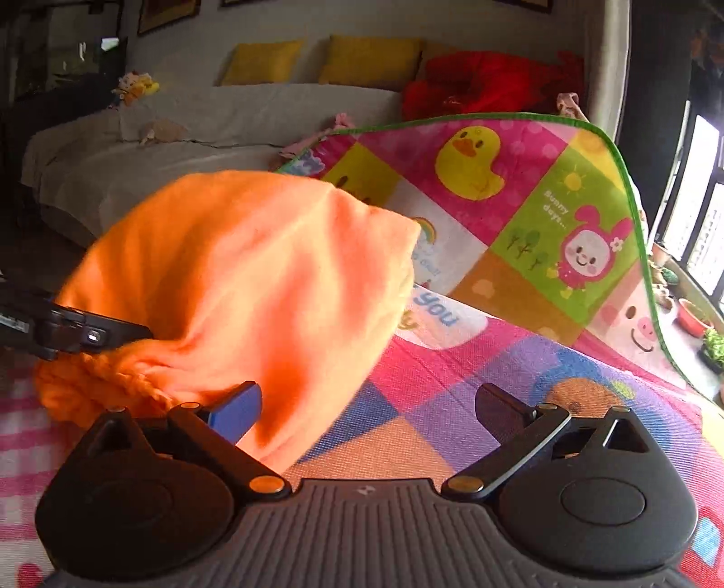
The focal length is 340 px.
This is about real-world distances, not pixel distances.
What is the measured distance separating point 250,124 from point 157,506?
4.690ft

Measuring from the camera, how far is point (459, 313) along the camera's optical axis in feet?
0.856

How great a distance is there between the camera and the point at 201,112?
124.6cm

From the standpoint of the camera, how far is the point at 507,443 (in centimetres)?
7.1

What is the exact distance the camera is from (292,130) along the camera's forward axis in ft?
3.634

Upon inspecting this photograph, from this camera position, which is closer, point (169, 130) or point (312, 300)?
point (312, 300)

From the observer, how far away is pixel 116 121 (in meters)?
1.389

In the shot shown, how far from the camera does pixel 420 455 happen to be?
0.523ft

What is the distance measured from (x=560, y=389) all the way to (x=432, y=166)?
0.390 meters

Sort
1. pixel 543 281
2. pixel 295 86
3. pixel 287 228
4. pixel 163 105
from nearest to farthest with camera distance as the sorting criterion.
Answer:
pixel 287 228, pixel 543 281, pixel 295 86, pixel 163 105

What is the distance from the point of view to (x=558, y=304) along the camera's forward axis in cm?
42.8

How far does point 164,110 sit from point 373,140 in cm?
147.1

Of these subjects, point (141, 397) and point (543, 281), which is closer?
point (141, 397)

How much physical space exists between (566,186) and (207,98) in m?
1.550

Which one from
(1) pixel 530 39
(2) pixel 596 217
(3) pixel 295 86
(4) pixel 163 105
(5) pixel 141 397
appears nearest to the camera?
(5) pixel 141 397

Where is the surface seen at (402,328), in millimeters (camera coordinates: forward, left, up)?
(241, -26, -16)

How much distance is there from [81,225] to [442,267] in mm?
1395

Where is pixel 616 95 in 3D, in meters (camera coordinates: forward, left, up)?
(0.532, -0.619, 0.523)

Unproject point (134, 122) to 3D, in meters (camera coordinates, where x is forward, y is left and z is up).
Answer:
(1.387, 1.330, 1.063)

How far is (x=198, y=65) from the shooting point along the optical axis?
130.9 centimetres

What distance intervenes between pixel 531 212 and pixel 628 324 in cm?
22.4

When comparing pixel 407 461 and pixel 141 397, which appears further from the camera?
pixel 407 461

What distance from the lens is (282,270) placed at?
0.155m
